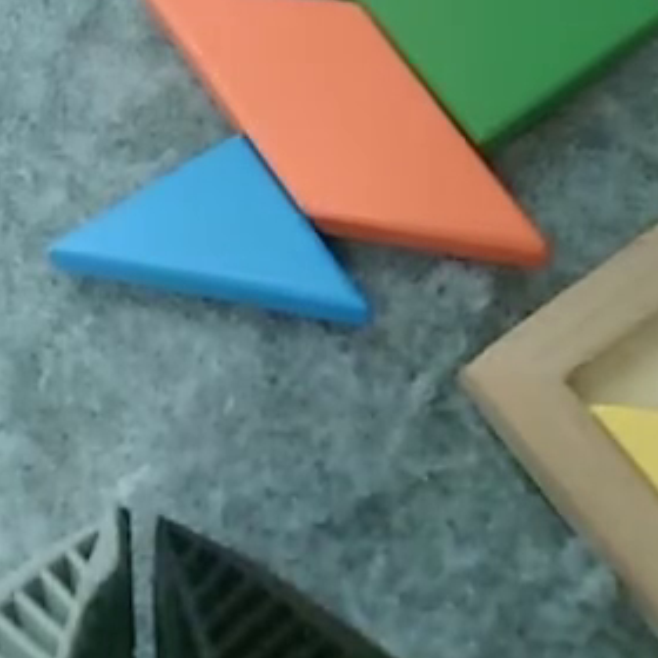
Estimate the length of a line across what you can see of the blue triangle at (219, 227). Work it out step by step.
Physical span ≈ 2.2 cm
Endpoints: (207, 297), (236, 137)
Span in the image = √((236 − 207)² + (297 − 137)²) = 163 px
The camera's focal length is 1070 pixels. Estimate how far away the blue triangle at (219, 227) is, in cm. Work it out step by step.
Depth = focal length × physical span / span in the image = 1070 × 2.2 / 163 = 14.4 cm
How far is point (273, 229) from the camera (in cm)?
13.9
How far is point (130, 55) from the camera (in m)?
0.154
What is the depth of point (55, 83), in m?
0.154
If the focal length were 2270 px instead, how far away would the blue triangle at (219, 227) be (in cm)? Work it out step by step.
Depth = focal length × physical span / span in the image = 2270 × 2.2 / 163 = 30.6 cm
